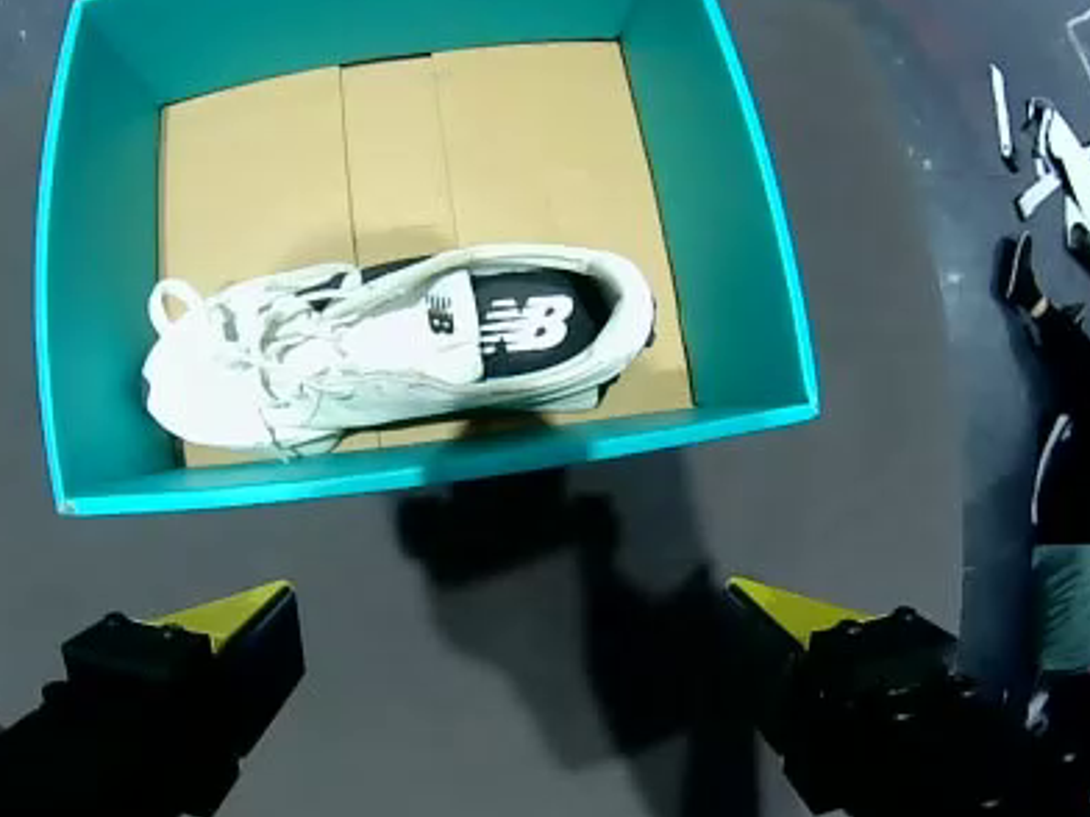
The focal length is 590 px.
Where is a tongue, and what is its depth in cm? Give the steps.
Location: (426, 337)
Edge pixels: (346, 343), (476, 325)
Size in pixels = sqrt((476 - 346)^2 + (343 - 325)^2) = 131 px
Actual size: about 6.4 cm
Depth = focal length * actual size / size in pixels = 590 * 6.4 / 131 = 28.8 cm
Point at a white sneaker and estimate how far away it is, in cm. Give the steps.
Location: (296, 359)
Edge pixels: (390, 267), (407, 419)
Size in pixels = sqrt((407 - 390)^2 + (419 - 267)^2) = 153 px
Actual size: about 7.3 cm
Depth = focal length * actual size / size in pixels = 590 * 7.3 / 153 = 28.2 cm
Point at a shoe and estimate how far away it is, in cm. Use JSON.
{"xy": [1013, 282], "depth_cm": 127.3}
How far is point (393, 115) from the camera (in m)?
0.38
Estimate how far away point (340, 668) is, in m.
0.36
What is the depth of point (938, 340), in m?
0.42
